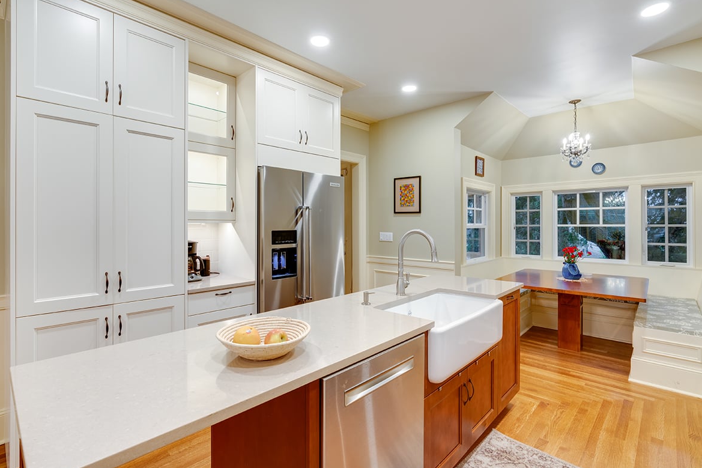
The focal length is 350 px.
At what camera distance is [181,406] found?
828mm

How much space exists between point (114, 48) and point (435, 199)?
3094 mm

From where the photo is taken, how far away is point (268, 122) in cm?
278

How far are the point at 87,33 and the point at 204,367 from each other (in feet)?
6.56

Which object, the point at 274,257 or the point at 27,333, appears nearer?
the point at 27,333

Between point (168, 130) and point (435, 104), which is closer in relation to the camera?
point (168, 130)

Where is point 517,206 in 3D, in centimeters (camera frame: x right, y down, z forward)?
(243, -39, 514)

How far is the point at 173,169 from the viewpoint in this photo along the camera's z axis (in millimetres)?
2274

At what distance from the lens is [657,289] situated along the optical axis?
13.1ft

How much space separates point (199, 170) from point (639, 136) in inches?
184

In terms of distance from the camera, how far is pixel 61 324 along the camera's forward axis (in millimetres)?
1862

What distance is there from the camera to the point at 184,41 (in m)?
2.32

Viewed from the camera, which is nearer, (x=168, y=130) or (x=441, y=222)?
(x=168, y=130)

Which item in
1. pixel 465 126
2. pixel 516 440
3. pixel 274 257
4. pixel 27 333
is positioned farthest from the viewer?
pixel 465 126

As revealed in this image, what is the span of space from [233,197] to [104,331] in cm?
126

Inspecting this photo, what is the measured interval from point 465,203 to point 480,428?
8.68 ft

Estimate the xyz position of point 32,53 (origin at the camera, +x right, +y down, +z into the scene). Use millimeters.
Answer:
(-1575, -892, 1775)

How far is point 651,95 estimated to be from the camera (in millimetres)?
3365

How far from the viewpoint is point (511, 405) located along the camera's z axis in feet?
8.53

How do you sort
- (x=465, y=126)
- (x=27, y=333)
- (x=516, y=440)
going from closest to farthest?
(x=27, y=333) < (x=516, y=440) < (x=465, y=126)

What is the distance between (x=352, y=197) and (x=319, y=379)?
3.73 meters

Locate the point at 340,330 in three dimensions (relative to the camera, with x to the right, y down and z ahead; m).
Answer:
(-0.04, 0.38, 1.39)

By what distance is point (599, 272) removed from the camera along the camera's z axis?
4.41 m
